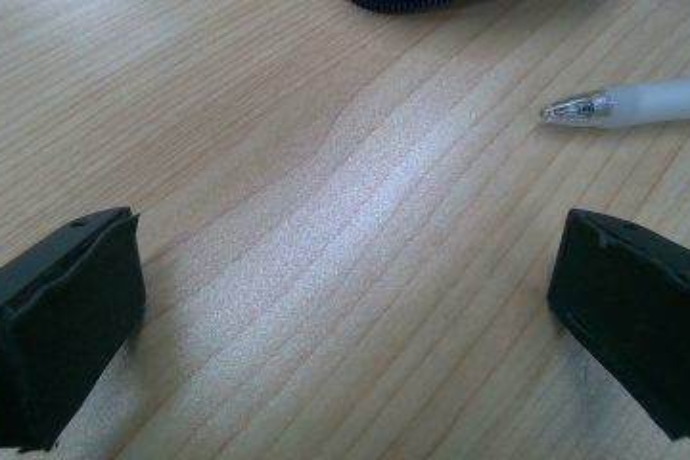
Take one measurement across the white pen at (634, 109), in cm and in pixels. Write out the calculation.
True size ~ 1.1 cm
Opposite edges: (631, 85), (636, 125)
Size in the image = sqrt((636 - 631)**2 + (125 - 85)**2) = 40 px
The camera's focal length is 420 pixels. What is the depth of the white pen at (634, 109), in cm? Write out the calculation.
Distance = focal length * true size / size in the image = 420 * 1.1 / 40 = 11.6 cm
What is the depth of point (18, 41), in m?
0.125
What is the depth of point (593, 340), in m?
0.076
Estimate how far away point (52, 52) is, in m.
0.124
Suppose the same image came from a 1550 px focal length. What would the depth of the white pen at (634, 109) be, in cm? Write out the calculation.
Distance = focal length * true size / size in the image = 1550 * 1.1 / 40 = 42.6 cm
